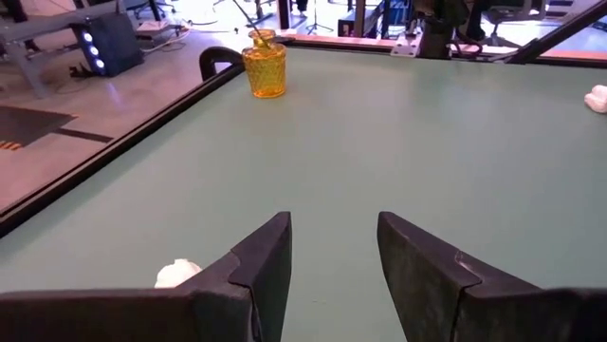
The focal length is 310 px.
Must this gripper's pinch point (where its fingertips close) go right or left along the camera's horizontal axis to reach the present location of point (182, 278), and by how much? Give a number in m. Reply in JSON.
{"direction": "left", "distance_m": 0.099}

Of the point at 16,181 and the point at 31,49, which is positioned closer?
the point at 16,181

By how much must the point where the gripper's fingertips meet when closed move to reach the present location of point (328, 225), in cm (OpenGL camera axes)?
(1.1, -3.0, -18.3)

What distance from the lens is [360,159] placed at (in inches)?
14.78

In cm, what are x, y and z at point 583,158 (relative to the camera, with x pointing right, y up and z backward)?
(32.5, 1.9, -35.7)

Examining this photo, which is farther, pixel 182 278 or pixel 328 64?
pixel 328 64

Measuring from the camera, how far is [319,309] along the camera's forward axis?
227mm

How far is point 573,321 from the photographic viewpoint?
3.6 cm

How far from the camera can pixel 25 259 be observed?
273 mm

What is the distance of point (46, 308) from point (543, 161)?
44.5 centimetres

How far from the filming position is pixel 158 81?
2.813 m

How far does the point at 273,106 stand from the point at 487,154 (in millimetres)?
312

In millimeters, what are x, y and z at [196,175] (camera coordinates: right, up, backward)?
(-130, -1, -363)

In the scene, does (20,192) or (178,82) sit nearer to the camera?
(20,192)

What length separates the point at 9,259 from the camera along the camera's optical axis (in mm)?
274

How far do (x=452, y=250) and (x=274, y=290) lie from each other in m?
0.045

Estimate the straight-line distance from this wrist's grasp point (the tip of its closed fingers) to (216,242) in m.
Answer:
0.200

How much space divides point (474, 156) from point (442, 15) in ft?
1.083

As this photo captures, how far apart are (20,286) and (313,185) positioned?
272mm

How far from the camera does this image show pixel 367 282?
0.243 m

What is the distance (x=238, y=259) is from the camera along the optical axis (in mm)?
71

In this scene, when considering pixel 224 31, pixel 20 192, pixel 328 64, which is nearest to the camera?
pixel 328 64

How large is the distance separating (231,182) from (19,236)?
0.208 m

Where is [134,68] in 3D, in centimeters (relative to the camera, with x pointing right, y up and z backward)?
(-176.0, 107.1, -310.7)

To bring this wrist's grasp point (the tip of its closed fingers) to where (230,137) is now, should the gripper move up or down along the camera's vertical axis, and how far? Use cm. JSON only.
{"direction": "up", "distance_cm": 7.0}

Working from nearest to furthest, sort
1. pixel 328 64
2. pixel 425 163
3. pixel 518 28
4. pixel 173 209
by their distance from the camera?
pixel 173 209 < pixel 425 163 < pixel 328 64 < pixel 518 28

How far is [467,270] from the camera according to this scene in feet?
0.212
